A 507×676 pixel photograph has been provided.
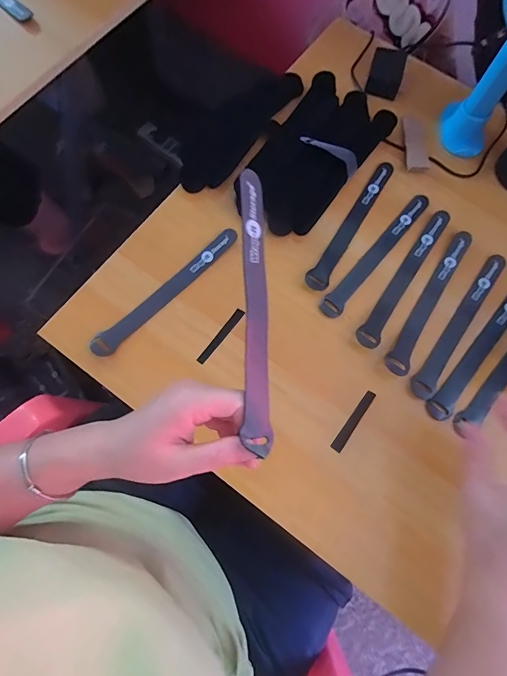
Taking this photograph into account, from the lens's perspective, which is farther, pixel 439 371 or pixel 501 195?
pixel 501 195

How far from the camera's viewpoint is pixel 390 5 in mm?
554

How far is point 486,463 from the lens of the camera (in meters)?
0.30

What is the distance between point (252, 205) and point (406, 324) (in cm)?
23.9

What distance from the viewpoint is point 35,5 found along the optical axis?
0.49 m

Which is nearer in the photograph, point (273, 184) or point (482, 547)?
point (482, 547)

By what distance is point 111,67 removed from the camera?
0.89m

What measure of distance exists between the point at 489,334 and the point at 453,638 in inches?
11.49

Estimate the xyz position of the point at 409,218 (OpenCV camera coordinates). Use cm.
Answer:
(19.2, -14.8, 45.8)

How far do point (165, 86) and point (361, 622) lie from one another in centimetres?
138.9

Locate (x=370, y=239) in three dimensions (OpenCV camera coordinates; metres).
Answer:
(0.140, -0.118, 0.446)

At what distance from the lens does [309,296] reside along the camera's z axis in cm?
41.3

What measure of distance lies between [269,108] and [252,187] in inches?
11.48

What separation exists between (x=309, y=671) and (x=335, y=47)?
0.81 meters

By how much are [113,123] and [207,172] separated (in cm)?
72.6

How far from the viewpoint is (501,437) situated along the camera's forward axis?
0.30m

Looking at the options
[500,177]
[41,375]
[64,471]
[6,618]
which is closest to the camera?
[6,618]

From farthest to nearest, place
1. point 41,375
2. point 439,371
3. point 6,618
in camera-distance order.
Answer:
1. point 41,375
2. point 439,371
3. point 6,618

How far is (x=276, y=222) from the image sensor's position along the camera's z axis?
434 mm

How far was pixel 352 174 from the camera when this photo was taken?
0.47 metres

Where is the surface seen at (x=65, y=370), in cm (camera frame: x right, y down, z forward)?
(-41.8, 7.2, 82.8)

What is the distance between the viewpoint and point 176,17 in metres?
0.91

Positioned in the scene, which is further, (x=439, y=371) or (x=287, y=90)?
(x=287, y=90)
